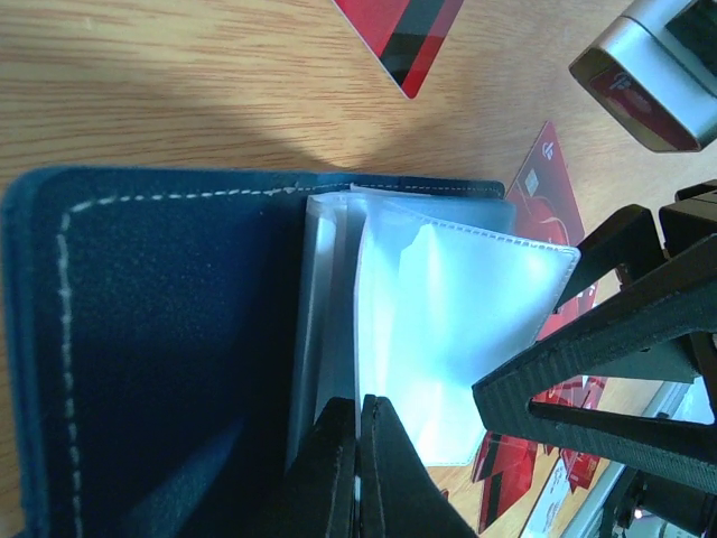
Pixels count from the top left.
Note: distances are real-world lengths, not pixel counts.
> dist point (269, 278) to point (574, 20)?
17.3 centimetres
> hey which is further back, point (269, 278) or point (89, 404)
point (269, 278)
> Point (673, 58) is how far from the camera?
10.7 centimetres
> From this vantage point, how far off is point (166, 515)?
9.7 centimetres
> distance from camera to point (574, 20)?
18.2 centimetres
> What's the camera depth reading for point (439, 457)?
15.3 centimetres
